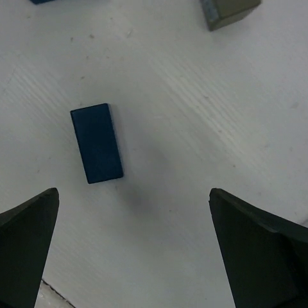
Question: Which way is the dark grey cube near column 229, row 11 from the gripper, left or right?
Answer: Hmm, right.

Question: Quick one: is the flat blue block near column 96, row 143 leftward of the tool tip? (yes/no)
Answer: yes

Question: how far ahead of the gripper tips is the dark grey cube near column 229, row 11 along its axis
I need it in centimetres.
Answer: Roughly 9.5 cm ahead of the tips.

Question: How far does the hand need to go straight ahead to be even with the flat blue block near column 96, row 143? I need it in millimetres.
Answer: Something like 52 mm.

